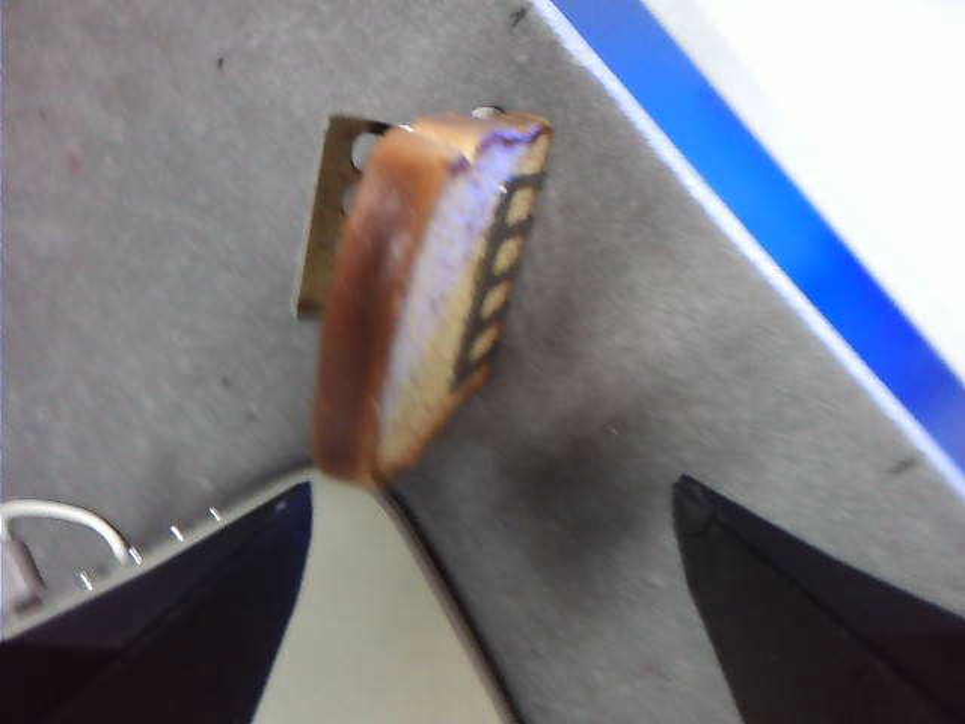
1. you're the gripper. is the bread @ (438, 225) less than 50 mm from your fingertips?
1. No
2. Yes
1
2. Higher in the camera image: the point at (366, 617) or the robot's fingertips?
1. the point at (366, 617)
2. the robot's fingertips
2
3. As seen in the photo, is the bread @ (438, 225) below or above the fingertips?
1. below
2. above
2
